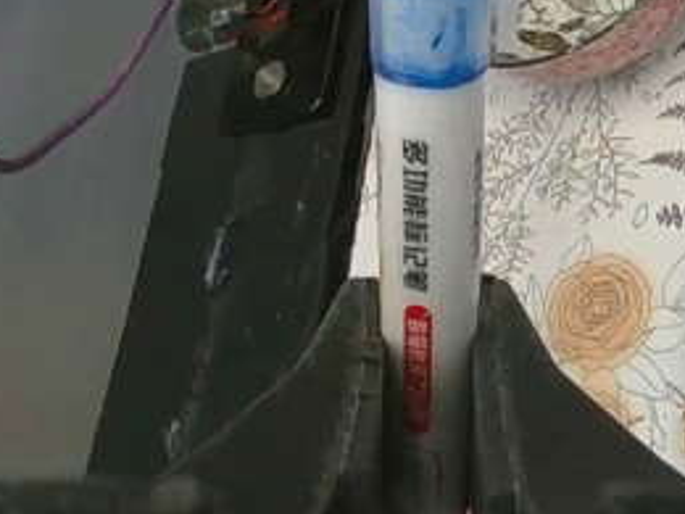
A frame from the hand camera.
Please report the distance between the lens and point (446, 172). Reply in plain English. The estimated depth of point (446, 172) from the camera is 10.4 cm.
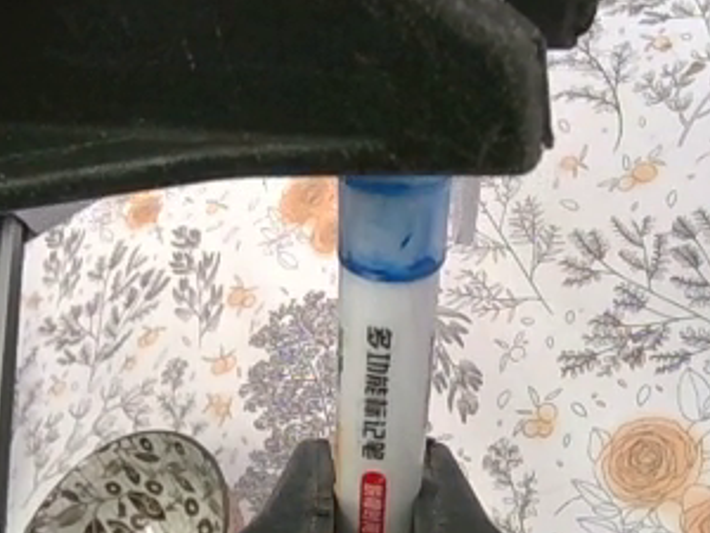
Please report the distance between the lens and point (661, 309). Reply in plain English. The estimated depth of point (661, 309) from the camera is 40.3 cm.
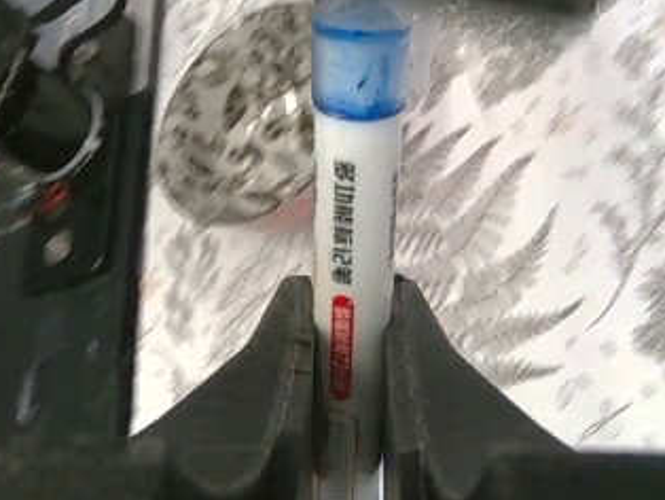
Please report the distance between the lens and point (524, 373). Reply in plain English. The estimated depth of point (524, 373) from the camera is 32.8 cm.
